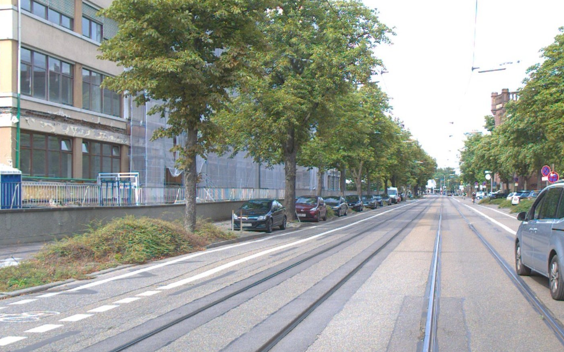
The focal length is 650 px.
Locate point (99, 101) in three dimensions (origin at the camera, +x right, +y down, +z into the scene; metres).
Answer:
(-11.66, -4.55, 42.43)

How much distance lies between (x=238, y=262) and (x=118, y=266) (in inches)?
108

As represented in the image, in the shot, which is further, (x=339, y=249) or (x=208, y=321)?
(x=339, y=249)

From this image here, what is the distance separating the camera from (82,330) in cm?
784

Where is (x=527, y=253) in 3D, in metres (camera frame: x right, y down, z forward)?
(4.39, 1.32, 11.43)

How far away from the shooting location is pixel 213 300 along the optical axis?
960cm

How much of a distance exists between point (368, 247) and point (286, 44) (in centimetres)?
1767

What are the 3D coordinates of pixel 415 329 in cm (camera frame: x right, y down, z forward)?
(151, 165, 725)

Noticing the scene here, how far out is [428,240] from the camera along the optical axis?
20957 millimetres

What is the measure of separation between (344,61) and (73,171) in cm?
1799

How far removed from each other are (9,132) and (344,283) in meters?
27.7

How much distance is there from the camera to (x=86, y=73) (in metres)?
42.3

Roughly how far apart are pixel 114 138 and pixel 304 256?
1184 inches

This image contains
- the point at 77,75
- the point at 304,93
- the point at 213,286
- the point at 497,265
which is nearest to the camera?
the point at 213,286

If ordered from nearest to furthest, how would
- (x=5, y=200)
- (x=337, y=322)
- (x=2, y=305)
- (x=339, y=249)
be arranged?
(x=337, y=322) < (x=2, y=305) < (x=339, y=249) < (x=5, y=200)

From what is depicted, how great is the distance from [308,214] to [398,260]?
23.4 meters

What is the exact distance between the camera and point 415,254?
1615cm

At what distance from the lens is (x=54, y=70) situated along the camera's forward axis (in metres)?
43.4

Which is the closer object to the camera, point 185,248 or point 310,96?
point 185,248

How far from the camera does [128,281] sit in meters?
12.4

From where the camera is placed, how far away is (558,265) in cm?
921

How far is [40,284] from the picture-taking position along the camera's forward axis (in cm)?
1242

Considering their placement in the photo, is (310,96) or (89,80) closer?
(310,96)
